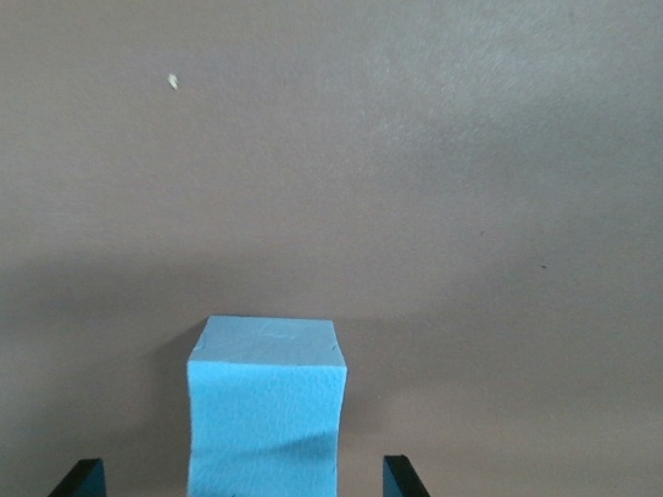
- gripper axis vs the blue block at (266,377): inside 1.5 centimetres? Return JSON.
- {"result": false}
